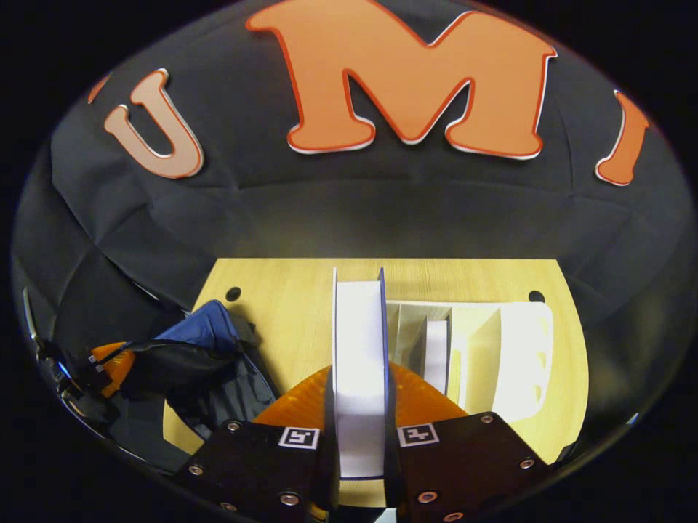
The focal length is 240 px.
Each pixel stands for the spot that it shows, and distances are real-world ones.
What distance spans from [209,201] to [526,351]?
68.0 cm

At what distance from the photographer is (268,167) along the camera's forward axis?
33.3cm

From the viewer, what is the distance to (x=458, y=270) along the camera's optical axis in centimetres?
55.7

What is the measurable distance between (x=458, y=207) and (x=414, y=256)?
0.227m

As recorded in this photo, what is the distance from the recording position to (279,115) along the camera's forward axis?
239 mm

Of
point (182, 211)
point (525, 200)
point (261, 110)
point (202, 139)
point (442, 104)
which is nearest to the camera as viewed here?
point (442, 104)

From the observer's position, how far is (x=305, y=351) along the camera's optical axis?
480 mm

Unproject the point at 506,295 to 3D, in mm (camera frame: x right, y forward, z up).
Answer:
(401, 488, -94)

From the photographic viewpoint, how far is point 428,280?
0.554 m

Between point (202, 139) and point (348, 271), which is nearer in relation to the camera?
point (202, 139)

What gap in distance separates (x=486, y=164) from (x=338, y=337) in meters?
0.335

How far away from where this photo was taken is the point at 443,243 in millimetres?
509

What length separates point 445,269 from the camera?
1.855 feet

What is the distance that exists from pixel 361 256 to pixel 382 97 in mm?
458

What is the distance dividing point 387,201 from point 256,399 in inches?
20.32

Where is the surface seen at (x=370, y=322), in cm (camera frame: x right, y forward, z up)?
(1.3, 13.6, -4.2)

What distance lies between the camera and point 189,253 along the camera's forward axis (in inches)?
24.36

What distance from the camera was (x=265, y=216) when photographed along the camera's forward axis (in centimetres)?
47.2

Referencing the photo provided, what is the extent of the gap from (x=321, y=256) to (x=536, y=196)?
0.542 metres

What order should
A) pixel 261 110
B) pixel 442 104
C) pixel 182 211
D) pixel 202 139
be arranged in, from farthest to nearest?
pixel 182 211 → pixel 202 139 → pixel 261 110 → pixel 442 104

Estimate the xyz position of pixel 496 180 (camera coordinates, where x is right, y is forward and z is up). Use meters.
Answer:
(0.238, 0.299, 0.151)

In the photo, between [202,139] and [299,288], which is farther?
[299,288]

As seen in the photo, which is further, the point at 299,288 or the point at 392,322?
the point at 299,288
